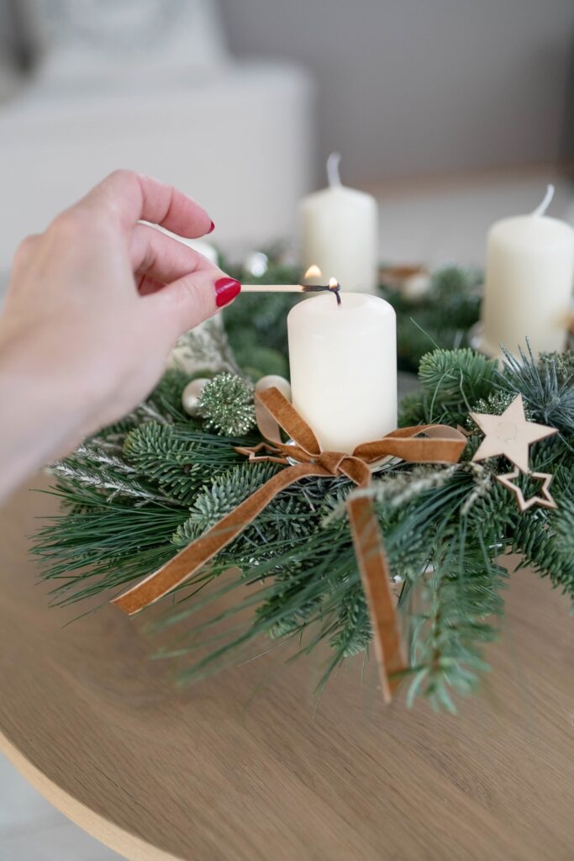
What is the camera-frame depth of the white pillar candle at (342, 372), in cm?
54.4
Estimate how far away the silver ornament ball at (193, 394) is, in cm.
65.3
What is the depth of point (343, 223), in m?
0.947
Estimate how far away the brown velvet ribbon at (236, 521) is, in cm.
50.1
